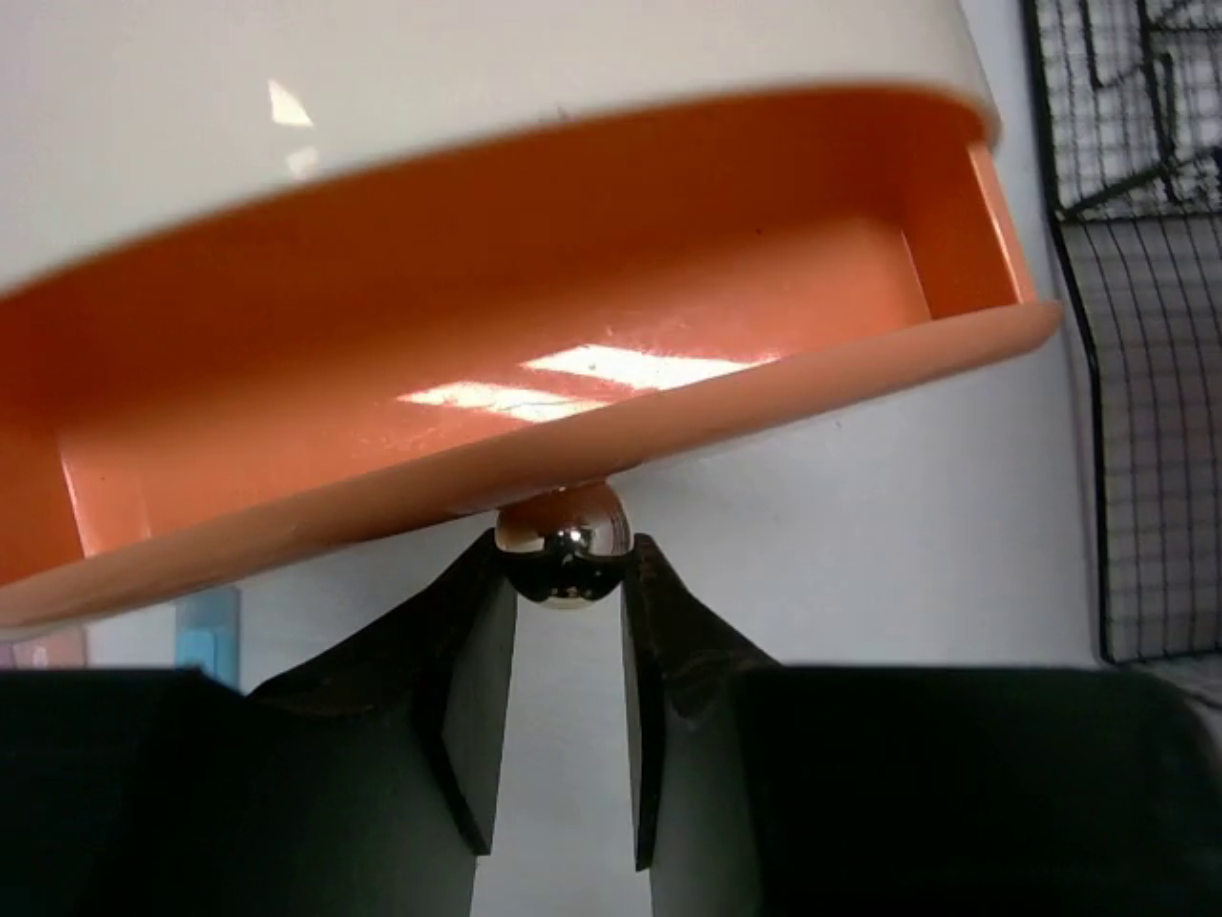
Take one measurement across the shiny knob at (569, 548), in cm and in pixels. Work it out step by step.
True size: about 2.2 cm
Edge pixels: (503, 566), (632, 531)
Size in the image = sqrt((632 - 503)^2 + (566 - 531)^2) = 134 px
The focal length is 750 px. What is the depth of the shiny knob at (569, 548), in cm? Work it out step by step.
Distance = focal length * true size / size in the image = 750 * 2.2 / 134 = 12.3 cm
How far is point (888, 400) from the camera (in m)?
0.351
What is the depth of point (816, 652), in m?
0.345
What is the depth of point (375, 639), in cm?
9.1
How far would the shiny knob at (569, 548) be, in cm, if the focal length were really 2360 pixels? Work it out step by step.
Distance = focal length * true size / size in the image = 2360 * 2.2 / 134 = 38.7 cm
